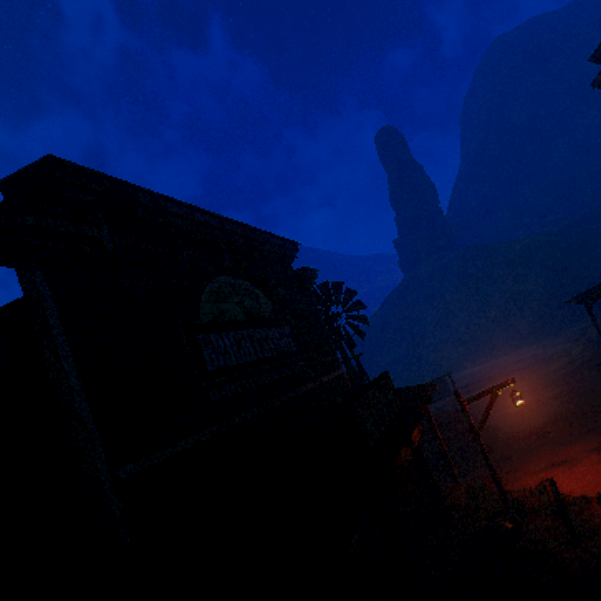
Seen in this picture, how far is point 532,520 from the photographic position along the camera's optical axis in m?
12.4

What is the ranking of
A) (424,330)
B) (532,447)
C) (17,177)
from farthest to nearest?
(424,330) > (532,447) > (17,177)

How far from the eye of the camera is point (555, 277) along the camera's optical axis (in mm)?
52184

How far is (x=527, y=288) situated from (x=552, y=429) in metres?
38.5

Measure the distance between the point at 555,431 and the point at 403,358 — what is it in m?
52.7

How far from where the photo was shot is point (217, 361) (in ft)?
30.7

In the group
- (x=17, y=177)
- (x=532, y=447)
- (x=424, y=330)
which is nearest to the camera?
(x=17, y=177)

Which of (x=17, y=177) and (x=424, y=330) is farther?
(x=424, y=330)

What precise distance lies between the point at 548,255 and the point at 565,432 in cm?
4225

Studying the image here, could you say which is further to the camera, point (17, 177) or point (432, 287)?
point (432, 287)

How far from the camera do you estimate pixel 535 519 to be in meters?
12.4

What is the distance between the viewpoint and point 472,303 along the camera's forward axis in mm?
59287

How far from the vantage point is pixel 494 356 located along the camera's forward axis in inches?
1982

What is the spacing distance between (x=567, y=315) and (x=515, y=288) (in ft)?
23.1

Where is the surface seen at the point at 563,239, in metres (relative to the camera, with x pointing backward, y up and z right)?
(-56.47, 6.90, 30.12)

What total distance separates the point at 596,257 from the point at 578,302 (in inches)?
1358

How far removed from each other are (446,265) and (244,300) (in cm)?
6554

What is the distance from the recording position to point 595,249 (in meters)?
53.4

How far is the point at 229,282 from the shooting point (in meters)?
11.0

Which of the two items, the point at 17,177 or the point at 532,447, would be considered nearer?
the point at 17,177

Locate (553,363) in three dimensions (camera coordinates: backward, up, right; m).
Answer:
(-31.97, -4.07, 16.11)

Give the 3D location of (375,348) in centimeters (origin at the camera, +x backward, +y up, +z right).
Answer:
(-7931, -718, 1142)

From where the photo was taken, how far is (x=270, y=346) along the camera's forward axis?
11583 millimetres
